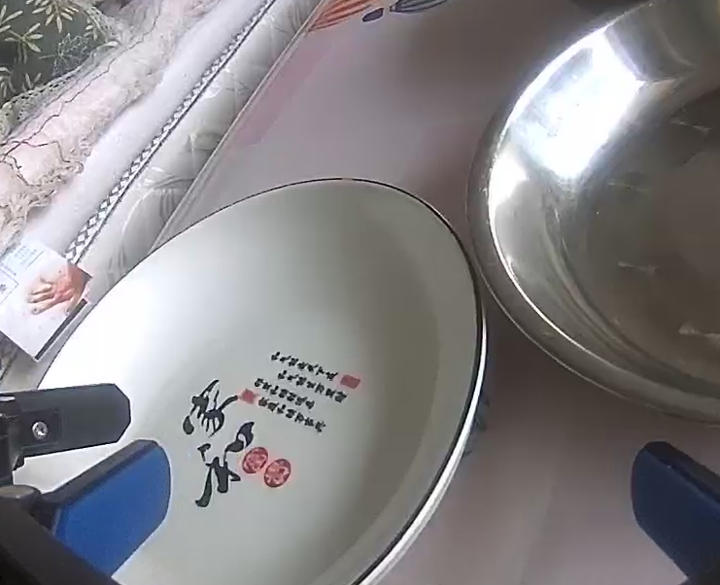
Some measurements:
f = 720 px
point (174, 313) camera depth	285 mm
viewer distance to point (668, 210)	219 mm
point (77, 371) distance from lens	274 mm
